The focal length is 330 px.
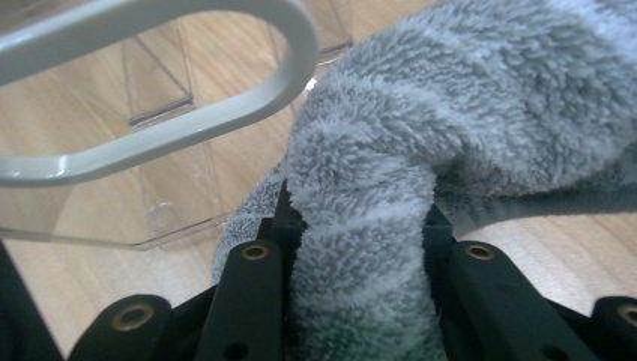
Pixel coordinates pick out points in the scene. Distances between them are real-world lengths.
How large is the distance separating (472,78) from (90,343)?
0.084 meters

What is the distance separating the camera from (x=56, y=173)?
0.107 metres

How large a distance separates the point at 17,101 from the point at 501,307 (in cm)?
29.5

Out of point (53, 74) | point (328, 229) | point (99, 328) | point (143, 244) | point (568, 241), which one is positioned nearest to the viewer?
point (99, 328)

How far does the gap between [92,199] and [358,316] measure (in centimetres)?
18.7

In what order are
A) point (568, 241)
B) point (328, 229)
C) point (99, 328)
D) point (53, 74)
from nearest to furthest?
point (99, 328)
point (328, 229)
point (568, 241)
point (53, 74)

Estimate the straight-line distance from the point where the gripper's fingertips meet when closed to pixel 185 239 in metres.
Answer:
0.105

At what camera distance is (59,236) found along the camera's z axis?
18.6 cm

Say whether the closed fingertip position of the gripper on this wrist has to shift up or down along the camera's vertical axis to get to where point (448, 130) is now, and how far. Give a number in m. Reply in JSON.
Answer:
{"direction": "up", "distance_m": 0.017}

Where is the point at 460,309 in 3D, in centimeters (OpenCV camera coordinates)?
(2.8, 2.5, 6.4)

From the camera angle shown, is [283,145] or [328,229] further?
[283,145]

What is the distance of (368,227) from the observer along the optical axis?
0.071m

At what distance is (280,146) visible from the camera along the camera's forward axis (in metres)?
0.183

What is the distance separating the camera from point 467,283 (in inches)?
2.47

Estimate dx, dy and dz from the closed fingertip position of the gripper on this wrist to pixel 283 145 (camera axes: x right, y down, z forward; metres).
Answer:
(-0.028, -0.026, 0.070)

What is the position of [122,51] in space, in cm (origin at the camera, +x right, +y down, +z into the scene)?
(-13.2, -8.6, 21.8)

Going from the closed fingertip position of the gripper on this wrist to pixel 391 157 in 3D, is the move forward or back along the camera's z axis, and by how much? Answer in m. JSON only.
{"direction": "back", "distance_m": 0.040}

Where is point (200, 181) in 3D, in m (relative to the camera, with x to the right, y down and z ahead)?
(-0.066, 0.001, 0.184)

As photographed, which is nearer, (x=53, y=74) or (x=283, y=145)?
(x=283, y=145)

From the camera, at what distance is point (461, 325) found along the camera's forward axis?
6.3cm

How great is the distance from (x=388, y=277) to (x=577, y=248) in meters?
0.131

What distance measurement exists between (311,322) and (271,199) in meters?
0.040

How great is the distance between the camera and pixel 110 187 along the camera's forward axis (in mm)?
191

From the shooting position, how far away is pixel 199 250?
0.172 metres

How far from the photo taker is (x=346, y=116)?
76 mm

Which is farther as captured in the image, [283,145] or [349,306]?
[283,145]

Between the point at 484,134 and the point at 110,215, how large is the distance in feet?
0.641
